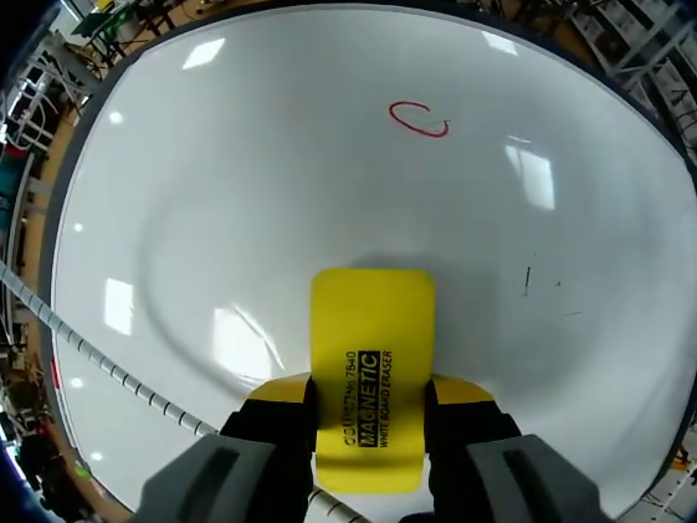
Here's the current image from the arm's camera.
> What's the camera depth reading for the yellow eraser located at 373,334?
0.090 metres
> depth from camera for the spot at pixel 437,219
0.129 metres
> How far off is the spot at pixel 291,174 from whoever took this picture?
0.137 metres
> How far back from the spot at pixel 460,244 is the spot at pixel 250,54 along the optical axis?
0.031 metres
> does the spot at pixel 313,382 sit further than 0.05 metres away from the lens
yes
> Camera-wise, the spot at pixel 418,242 or the spot at pixel 341,45, which is closer?
the spot at pixel 418,242
> Between the spot at pixel 291,174 and the yellow eraser located at 373,334, what's the distance?
0.097 metres
